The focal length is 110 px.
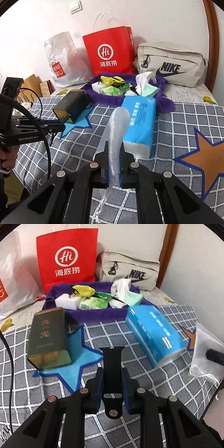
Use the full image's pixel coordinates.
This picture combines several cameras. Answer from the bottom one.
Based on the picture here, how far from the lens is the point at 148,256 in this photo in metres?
0.53

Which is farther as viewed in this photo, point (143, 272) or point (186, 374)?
point (143, 272)

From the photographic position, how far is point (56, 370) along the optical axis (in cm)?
18.6

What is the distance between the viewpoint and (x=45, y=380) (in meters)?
0.17

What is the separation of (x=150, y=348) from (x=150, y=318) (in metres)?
0.07

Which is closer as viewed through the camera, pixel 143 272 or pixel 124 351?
pixel 124 351

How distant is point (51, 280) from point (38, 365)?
1.126 feet

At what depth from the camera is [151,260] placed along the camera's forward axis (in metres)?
0.42

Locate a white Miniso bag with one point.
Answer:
(1, 288)

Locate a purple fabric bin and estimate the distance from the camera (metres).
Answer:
[96, 313], 0.269 metres

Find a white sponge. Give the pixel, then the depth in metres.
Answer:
(65, 302), 0.281 metres

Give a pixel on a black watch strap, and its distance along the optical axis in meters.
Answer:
(112, 362), 0.126 meters

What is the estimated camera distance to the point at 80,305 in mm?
280

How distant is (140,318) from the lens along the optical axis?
0.24 meters

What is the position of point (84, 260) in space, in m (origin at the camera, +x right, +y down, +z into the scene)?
(-0.102, -0.292, 0.319)

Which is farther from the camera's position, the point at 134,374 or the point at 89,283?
the point at 89,283

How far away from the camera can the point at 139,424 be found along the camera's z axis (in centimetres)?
13.8

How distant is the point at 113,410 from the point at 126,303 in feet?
1.02

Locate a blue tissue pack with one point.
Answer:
[153, 334]

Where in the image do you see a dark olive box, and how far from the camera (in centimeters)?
(48, 337), 16.1 centimeters

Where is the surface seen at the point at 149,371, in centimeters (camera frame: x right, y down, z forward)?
(8.2, 7.5, 21.0)

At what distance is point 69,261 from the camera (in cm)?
30.0

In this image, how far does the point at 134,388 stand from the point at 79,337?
0.20 meters
